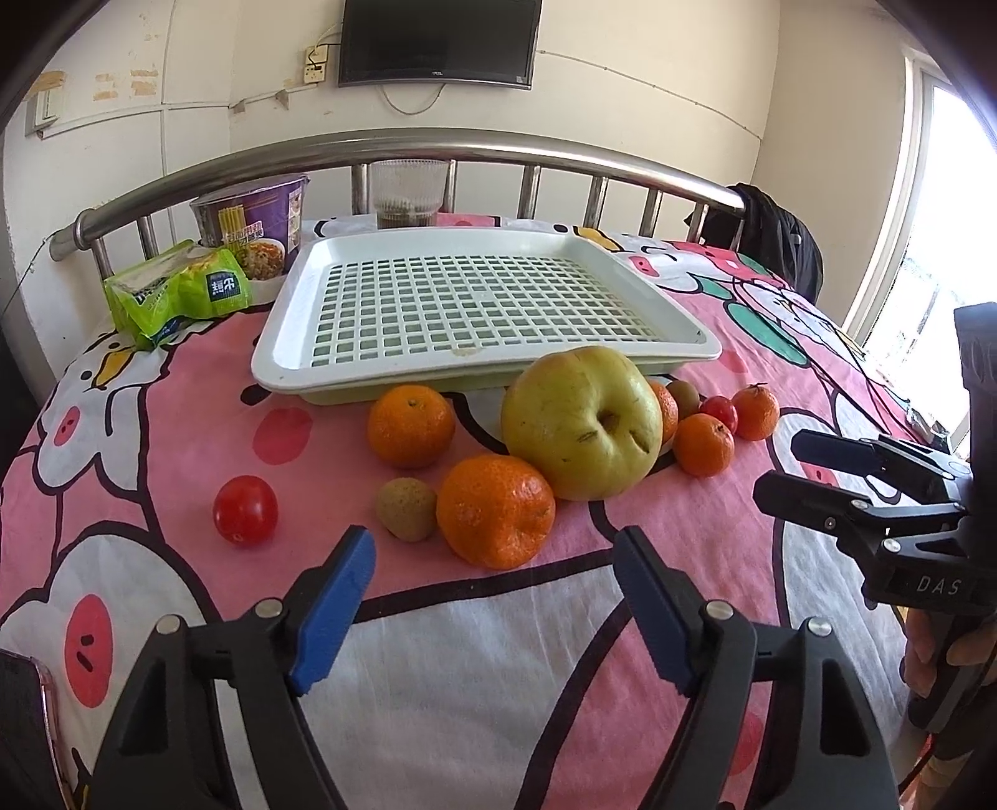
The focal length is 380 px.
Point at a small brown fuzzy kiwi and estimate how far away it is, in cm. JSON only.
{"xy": [406, 501], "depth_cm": 14.6}
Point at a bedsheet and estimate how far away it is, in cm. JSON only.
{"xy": [472, 687], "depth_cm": 11.4}
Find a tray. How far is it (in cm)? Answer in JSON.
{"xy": [441, 308], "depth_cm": 28.0}
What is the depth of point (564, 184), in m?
1.456
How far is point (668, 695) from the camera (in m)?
0.113
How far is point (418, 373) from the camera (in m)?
0.183
